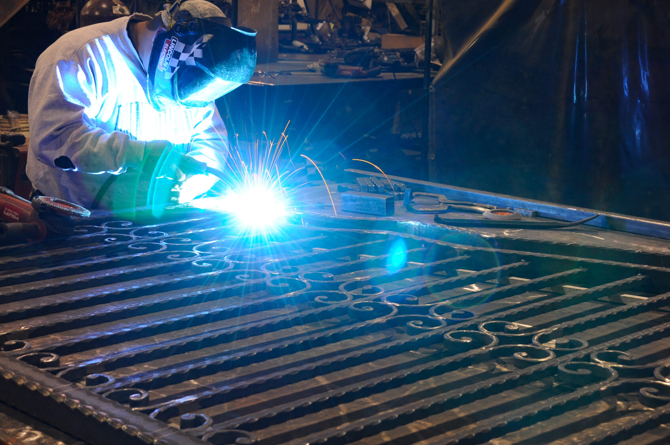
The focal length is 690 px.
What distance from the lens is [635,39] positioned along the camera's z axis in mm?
5129

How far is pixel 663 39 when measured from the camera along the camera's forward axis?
198 inches

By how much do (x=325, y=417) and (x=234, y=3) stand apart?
7294 mm

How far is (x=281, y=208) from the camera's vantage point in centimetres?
304

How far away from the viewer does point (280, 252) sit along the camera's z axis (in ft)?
7.81

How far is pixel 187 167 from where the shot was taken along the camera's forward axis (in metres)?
2.97

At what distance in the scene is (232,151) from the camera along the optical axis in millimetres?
5048

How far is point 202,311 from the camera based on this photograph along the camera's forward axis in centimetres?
178

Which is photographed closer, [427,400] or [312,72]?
[427,400]

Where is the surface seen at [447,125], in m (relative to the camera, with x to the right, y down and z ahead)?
(1.00, -0.86, 6.11)

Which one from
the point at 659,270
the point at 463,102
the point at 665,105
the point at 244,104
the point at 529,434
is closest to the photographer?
the point at 529,434

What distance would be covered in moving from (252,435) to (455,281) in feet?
3.44

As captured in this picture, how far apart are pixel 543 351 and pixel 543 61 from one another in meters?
4.53

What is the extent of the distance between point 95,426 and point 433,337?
2.59ft

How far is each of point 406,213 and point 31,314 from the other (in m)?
1.62

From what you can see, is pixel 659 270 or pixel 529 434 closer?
pixel 529 434

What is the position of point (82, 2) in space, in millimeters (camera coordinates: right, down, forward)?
(-2638, -2300, 7143)

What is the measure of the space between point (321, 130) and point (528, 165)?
10.2ft

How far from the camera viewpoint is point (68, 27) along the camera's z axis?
8.34 m

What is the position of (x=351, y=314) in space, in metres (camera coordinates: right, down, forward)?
(0.04, 0.24, 1.79)

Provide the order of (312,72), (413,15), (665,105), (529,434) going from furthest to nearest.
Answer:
(413,15), (312,72), (665,105), (529,434)

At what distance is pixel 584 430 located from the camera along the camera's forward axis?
4.01 feet

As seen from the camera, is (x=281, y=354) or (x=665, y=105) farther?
(x=665, y=105)
